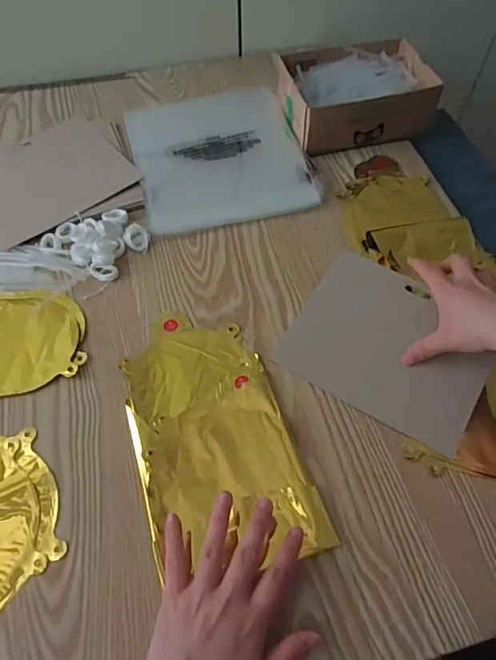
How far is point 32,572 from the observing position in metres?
0.384

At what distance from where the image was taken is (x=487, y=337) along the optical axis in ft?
1.363

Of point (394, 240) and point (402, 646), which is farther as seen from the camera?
point (394, 240)

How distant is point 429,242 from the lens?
1.842 feet

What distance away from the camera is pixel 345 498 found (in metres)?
0.416

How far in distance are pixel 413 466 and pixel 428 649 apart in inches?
5.39

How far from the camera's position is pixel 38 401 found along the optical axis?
464 mm

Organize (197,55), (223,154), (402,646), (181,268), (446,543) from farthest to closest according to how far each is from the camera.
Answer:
1. (197,55)
2. (223,154)
3. (181,268)
4. (446,543)
5. (402,646)

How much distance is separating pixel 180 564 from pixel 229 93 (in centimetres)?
61.7

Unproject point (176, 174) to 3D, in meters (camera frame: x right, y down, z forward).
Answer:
(-0.091, -0.198, 0.614)

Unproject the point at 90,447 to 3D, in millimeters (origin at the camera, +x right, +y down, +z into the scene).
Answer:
(-144, 107, 439)

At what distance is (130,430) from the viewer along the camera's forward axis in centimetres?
44.4

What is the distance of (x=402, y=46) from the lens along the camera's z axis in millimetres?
677

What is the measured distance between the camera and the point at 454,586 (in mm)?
382

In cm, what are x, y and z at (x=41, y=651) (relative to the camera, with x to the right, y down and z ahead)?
(-15.4, 23.9, 35.9)

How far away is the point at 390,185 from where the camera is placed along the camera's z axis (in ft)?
2.023

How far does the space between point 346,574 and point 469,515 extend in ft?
0.389

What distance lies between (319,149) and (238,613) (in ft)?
1.752

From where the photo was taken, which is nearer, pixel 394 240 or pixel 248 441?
pixel 248 441

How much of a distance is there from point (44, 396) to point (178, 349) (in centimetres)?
13.6

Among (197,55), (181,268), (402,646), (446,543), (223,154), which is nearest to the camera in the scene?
(402,646)

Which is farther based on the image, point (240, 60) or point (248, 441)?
point (240, 60)

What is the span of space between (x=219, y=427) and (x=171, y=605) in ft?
0.490
